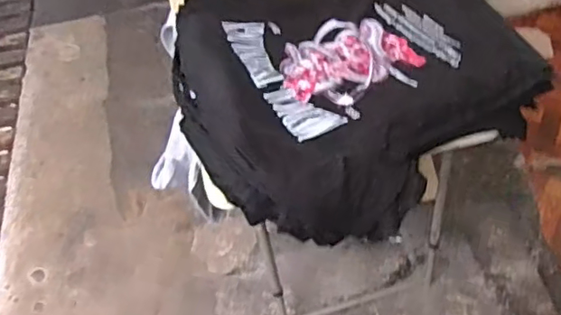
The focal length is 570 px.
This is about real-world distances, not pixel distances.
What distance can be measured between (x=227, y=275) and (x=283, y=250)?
19.4cm

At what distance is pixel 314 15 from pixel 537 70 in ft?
1.59

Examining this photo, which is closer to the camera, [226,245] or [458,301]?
[458,301]

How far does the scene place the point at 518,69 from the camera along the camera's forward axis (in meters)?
1.09

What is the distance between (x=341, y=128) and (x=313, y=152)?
0.07 meters

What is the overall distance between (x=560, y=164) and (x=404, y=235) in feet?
2.23

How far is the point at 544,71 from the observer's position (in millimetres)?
1114

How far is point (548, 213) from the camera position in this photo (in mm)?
1887

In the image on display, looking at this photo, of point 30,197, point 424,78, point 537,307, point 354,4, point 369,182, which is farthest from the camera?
point 30,197

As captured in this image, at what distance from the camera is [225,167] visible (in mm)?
1046

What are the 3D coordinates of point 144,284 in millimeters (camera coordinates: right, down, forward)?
(-441, 413, 1906)

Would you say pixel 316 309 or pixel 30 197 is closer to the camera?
pixel 316 309

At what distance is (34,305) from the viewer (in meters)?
1.88

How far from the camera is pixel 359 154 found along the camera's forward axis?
981 mm

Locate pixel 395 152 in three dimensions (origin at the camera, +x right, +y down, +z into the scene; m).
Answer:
(0.198, -0.008, 0.972)

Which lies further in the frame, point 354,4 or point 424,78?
point 354,4

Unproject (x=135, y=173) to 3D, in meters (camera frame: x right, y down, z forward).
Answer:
(-0.553, 0.061, 2.234)

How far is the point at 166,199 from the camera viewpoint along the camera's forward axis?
7.067 feet

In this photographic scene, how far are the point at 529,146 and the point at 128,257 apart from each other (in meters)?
1.50

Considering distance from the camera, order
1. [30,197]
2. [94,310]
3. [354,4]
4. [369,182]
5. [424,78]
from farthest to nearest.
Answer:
[30,197]
[94,310]
[354,4]
[424,78]
[369,182]

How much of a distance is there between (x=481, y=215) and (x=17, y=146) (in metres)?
1.87

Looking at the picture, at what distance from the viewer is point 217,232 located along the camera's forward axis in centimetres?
197.7

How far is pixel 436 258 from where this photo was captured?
1823 mm
